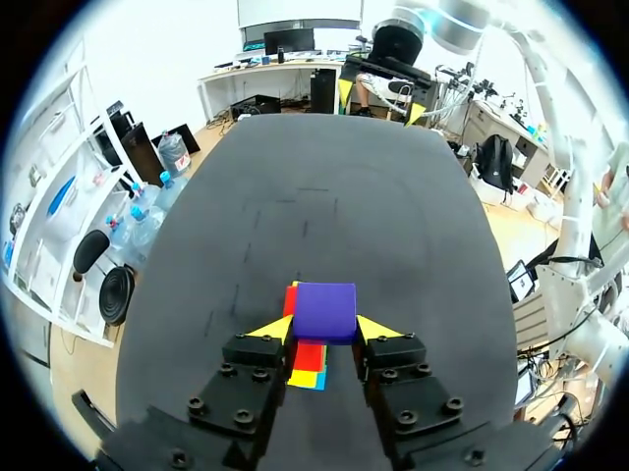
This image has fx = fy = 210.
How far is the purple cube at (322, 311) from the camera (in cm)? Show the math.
Physical size ≈ 3.0 cm
Edges: (294, 311), (355, 313)
Size in pixels = √((355 - 294)² + (313 - 311)²) = 61 px
Distance from the camera = focal length × physical size / size in pixels = 210 × 3.0 / 61 = 10.3 cm
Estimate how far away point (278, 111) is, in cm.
223.0
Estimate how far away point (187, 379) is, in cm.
18.7
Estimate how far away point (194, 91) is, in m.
1.684
